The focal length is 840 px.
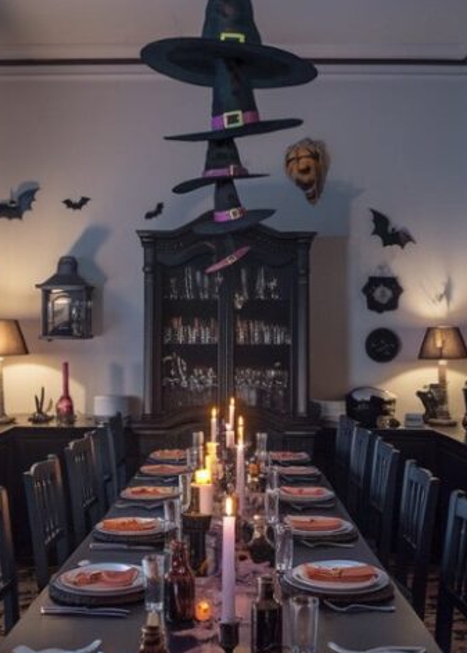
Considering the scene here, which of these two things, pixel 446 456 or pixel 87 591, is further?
pixel 446 456

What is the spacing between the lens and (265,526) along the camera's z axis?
8.03ft

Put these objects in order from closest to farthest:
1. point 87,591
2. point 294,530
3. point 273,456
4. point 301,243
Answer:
point 87,591 < point 294,530 < point 273,456 < point 301,243

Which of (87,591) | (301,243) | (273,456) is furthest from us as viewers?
(301,243)

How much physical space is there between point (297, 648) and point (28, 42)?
16.1 ft

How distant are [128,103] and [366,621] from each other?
4.54m

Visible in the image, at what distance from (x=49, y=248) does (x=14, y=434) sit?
132cm

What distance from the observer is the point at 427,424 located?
17.3 ft

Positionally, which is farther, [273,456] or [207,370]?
[207,370]

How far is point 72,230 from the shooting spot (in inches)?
224

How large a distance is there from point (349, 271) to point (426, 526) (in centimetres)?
323

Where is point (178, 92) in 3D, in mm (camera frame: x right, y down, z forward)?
(-377, -1591, 5730)

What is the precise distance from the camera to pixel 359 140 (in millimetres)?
5723

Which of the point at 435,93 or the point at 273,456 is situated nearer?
the point at 273,456

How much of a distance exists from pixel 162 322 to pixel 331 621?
3.58m

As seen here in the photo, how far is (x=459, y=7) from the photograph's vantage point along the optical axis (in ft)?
16.6

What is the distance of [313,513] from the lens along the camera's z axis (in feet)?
10.0

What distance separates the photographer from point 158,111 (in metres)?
5.73

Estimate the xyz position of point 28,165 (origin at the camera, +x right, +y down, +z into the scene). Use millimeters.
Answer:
(-1390, -1089, 5704)

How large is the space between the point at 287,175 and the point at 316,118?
1.45ft

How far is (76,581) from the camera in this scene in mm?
2094

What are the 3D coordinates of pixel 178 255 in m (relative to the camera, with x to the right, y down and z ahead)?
(-0.35, -0.44, 5.26)

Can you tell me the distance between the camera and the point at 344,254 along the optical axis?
18.6 feet
